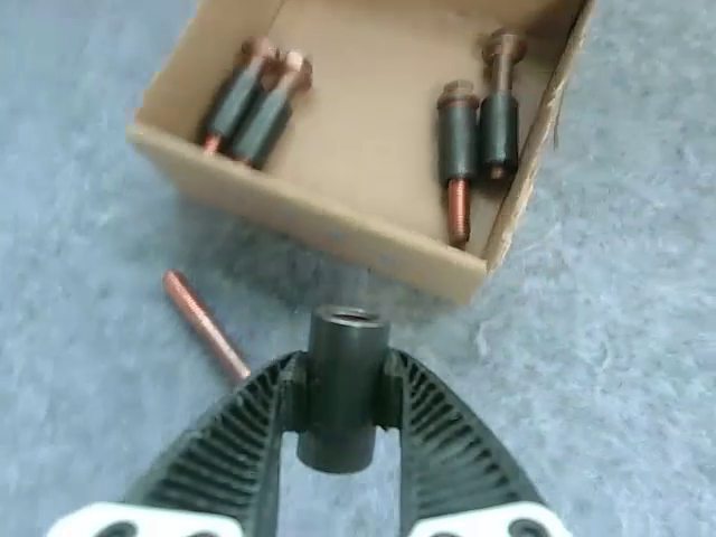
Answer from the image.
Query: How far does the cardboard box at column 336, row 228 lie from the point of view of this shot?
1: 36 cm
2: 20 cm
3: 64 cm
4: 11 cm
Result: 2
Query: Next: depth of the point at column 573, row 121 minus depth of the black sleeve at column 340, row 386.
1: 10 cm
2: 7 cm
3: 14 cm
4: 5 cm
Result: 3
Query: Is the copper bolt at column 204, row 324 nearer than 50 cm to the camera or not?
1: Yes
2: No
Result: 1
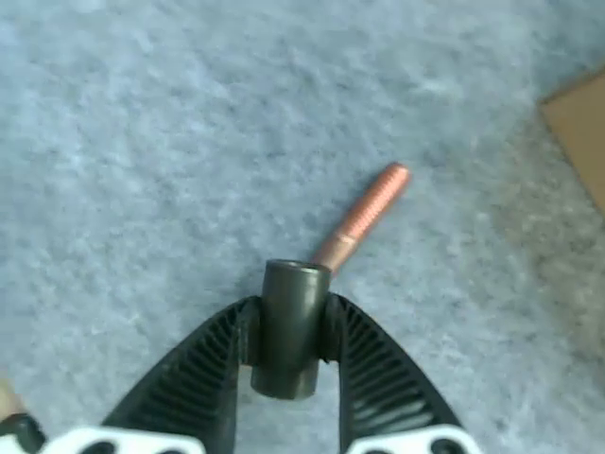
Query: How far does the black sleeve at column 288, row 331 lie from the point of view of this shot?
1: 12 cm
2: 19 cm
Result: 1
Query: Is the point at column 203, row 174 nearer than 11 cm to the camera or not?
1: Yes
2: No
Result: 2
